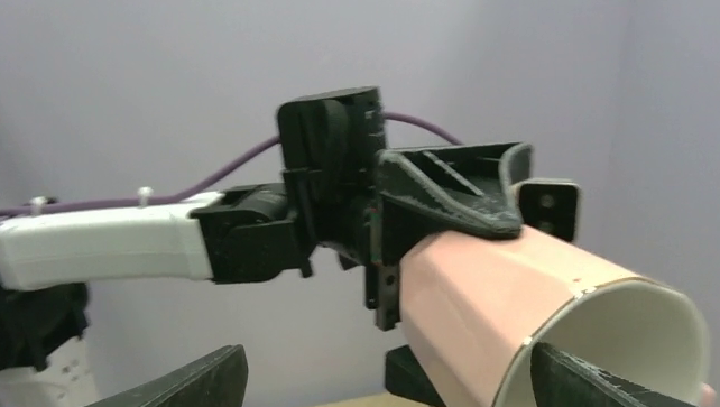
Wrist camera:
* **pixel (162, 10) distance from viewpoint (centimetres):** 67.4
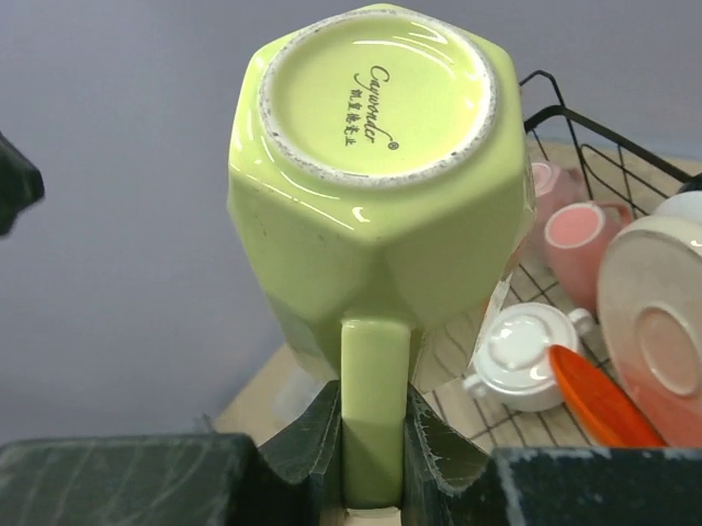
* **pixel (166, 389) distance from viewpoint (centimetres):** 80.1
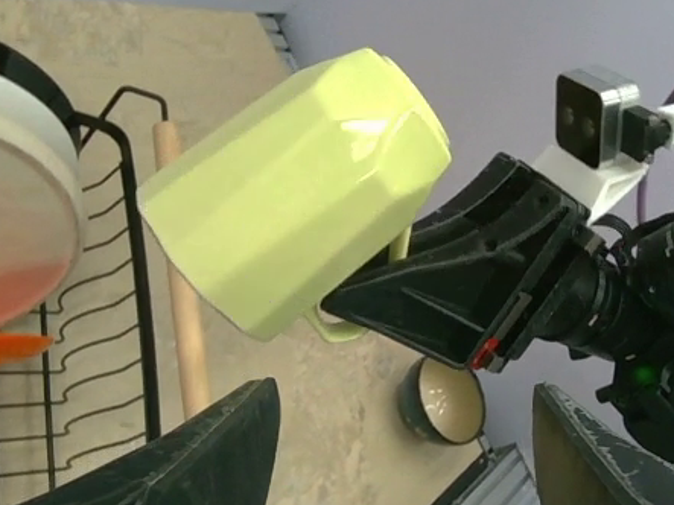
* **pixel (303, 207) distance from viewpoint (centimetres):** 25.2
